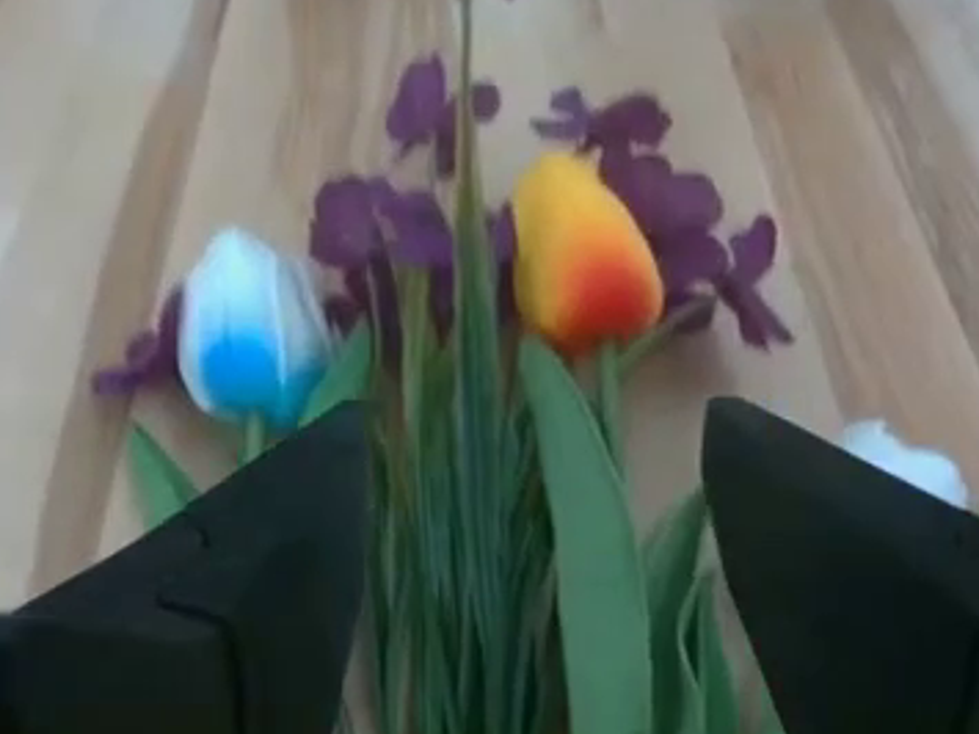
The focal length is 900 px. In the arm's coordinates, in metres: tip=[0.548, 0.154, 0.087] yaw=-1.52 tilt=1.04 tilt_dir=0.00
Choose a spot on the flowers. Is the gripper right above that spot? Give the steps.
Flowers: at (481, 329)
Going straight down, the gripper lands at: (480, 625)
Gap right in the image ≈ 0.000 m
Gap up in the image ≈ 0.053 m
Image right, in the arm's axes = (cos(yaw), sin(yaw)) = (cos(-1.52), sin(-1.52)) = (0.051, -0.999)
Image up, in the arm's axes = (-sin(yaw), cos(yaw)) = (0.999, 0.051)
Move = gap right * image right + gap up * image up = 0.000 * (0.051, -0.999) + 0.053 * (0.999, 0.051) = (0.053, 0.003) m
New position = tip + move = (0.548, 0.154) + (0.053, 0.003) = (0.601, 0.157) m
Distance to move = sqrt(0.053^2 + 0.003^2) = 0.053 m
Lined up (within 0.02 m)? 0.053 >= 0.02, so no
